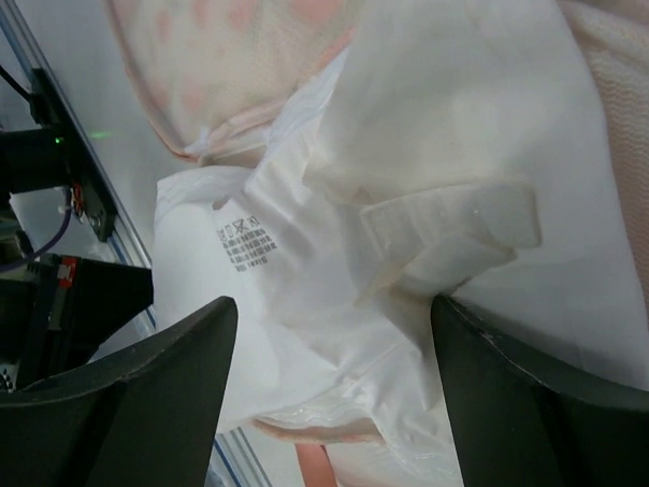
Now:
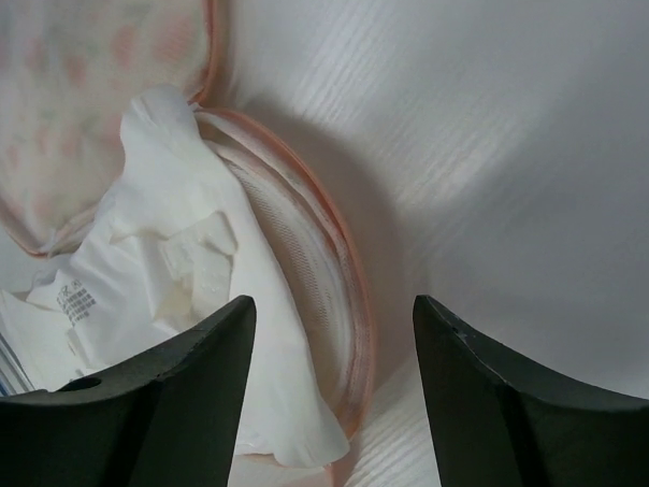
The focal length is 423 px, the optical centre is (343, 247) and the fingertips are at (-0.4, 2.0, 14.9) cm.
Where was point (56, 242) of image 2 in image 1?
[208, 145]
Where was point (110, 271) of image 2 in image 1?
[299, 212]
